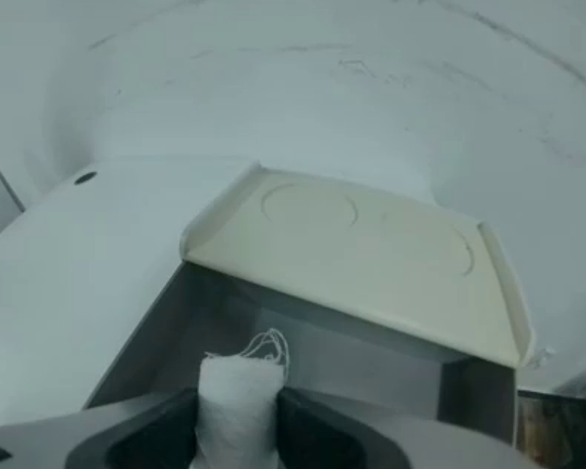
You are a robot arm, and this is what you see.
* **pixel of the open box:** (209, 313)
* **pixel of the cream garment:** No cream garment in view.
